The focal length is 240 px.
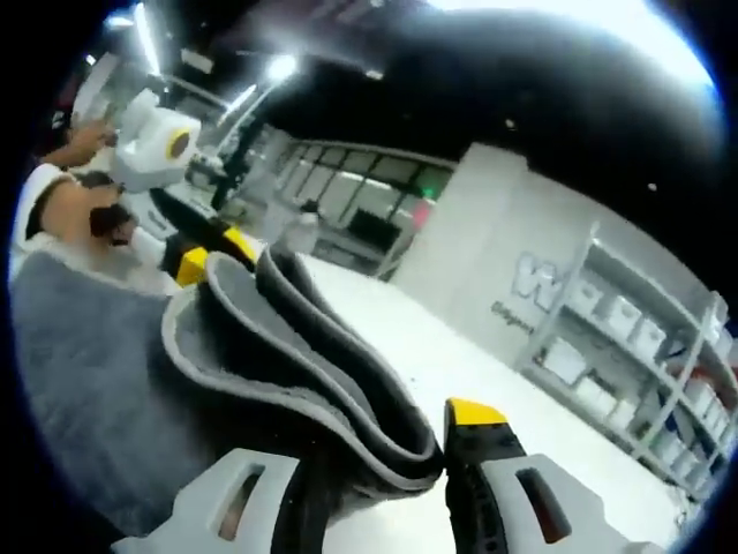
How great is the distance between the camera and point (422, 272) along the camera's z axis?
2.60m

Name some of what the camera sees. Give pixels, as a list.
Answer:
- towel (92, 381)

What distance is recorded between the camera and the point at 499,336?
2.26 meters

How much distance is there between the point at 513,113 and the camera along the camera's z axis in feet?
6.06

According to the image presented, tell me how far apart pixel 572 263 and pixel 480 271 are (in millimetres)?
1031

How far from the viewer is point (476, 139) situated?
2.57 metres

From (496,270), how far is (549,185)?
1.22m

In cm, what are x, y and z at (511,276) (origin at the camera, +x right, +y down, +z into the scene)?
(129.5, -11.0, 228.9)

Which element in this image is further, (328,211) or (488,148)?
(328,211)

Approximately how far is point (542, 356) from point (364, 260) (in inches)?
80.30

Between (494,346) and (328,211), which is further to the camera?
(328,211)

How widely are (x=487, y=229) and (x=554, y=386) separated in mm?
1640

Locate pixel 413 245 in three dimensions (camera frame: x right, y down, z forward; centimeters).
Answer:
(30.9, -46.3, 267.9)

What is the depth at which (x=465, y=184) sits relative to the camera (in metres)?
2.48

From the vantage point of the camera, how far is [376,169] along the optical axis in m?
4.06

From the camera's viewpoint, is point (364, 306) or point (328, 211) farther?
point (328, 211)

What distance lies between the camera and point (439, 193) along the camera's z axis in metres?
3.36

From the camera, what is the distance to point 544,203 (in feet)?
7.08
